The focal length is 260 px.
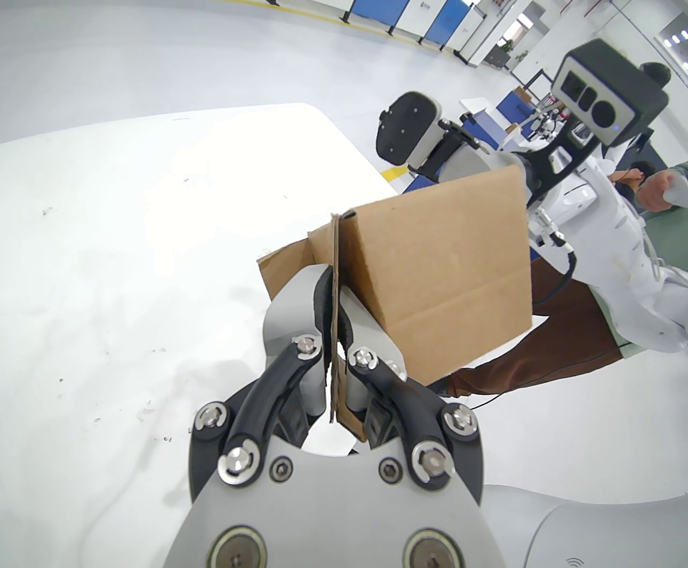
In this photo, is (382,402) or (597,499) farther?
(597,499)

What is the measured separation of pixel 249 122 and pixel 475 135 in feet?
2.619

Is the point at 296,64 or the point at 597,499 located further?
the point at 296,64

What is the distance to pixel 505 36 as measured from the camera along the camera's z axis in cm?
492.6

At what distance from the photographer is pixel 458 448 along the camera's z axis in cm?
6.4

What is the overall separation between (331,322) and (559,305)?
3.144ft

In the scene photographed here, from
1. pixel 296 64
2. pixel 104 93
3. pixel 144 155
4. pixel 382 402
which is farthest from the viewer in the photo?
pixel 296 64

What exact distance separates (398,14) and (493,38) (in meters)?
2.392

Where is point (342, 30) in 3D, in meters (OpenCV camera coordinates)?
(0.108, -3.329, 3.122)

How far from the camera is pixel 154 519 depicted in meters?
0.216

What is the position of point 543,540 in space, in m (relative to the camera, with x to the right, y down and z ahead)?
(0.188, 0.225, 0.202)

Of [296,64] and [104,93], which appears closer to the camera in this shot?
[104,93]

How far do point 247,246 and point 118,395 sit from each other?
0.781 ft

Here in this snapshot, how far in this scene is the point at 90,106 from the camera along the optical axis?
1.083 m

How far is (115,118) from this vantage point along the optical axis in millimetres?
1122

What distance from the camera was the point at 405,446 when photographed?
0.208 feet

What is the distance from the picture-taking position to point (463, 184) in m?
0.108

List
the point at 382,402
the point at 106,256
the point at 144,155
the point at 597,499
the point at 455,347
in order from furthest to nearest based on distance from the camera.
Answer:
the point at 597,499 → the point at 144,155 → the point at 106,256 → the point at 455,347 → the point at 382,402

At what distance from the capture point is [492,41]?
4635mm

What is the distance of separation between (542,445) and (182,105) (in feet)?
9.557

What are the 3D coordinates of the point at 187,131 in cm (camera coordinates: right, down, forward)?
(-25.3, -27.3, 43.0)

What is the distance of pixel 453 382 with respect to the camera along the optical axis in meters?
1.182

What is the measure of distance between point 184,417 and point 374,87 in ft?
11.223
